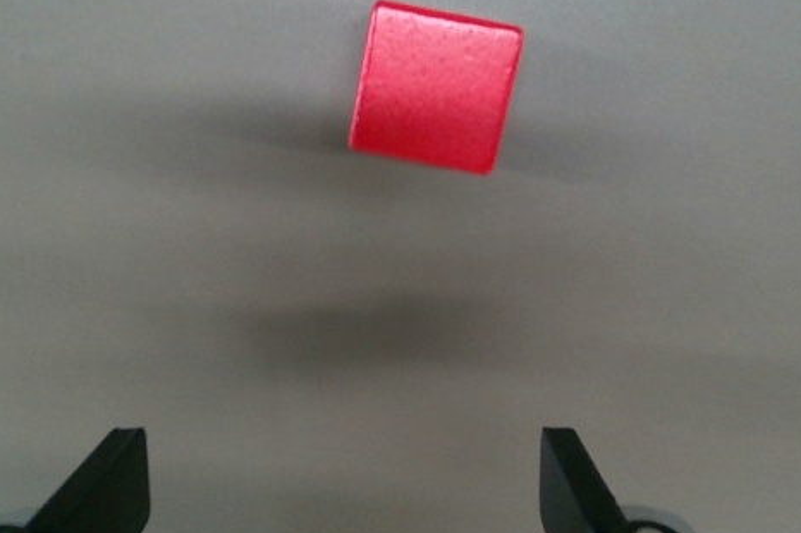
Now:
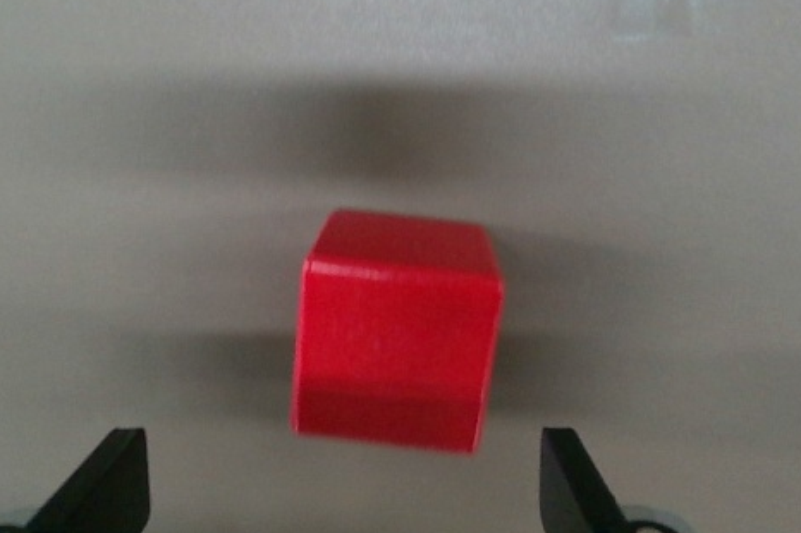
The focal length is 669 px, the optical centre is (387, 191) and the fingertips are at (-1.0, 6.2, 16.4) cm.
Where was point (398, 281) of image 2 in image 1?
[443, 26]
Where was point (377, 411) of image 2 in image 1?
[417, 135]
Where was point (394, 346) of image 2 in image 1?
[435, 79]
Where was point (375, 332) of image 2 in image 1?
[421, 67]
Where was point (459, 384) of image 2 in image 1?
[484, 113]
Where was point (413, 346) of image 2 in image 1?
[450, 80]
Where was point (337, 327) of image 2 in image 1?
[392, 61]
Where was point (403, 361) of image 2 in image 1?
[441, 92]
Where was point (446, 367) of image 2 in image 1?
[474, 98]
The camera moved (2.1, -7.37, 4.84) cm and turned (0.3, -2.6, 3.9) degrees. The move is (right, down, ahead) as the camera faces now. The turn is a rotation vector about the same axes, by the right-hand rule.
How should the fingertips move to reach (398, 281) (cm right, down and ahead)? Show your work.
In image 1: (443, 26)
Lens distortion: small
Corrected for the turn = (443, 26) rotated by (-0.3, 2.6, -3.9) degrees = (462, 25)
Parallax in y = 25 - 281 = -256 px
Pixels from centre = 25 - 191 = -166 px
Depth = (focal length * move down - pixels from centre * move ahead) / parallax = (669 * (-7.37) - (-166) * 4.84) / (-256) = (-4930.53 - (-803.44)) / (-256) = -4127.09 / (-256) = 16.1 cm
Right of the camera = (x - centre x) * depth / focal length = (398 - 387) * 16.1 / 669 = 0.3 cm
Down from the camera = (y - centre y) * depth / focal length = (281 - 191) * 16.1 / 669 = 2.2 cm
Offset = (right, down, depth) - fingertips = (0.3, 2.2, 16.1) - (-1.0, 6.2, 16.4) = (1.3, -4.0, -0.3) cm
Between the fingers? no
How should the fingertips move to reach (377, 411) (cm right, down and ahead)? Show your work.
In image 1: (417, 135)
Lens distortion: small
Corrected for the turn = (417, 135) rotated by (-0.3, 2.6, -3.9) degrees = (444, 135)
Parallax in y = 135 - 411 = -276 px
Pixels from centre = 135 - 191 = -56 px
Depth = (focal length * move down - pixels from centre * move ahead) / parallax = (669 * (-7.37) - (-56) * 4.84) / (-276) = (-4930.53 - (-271.04)) / (-276) = -4659.49 / (-276) = 16.9 cm
Right of the camera = (x - centre x) * depth / focal length = (377 - 387) * 16.9 / 669 = -0.3 cm
Down from the camera = (y - centre y) * depth / focal length = (411 - 191) * 16.9 / 669 = 5.6 cm
Offset = (right, down, depth) - fingertips = (-0.3, 5.6, 16.9) - (-1.0, 6.2, 16.4) = (0.7, -0.6, 0.5) cm
Between the fingers? maybe
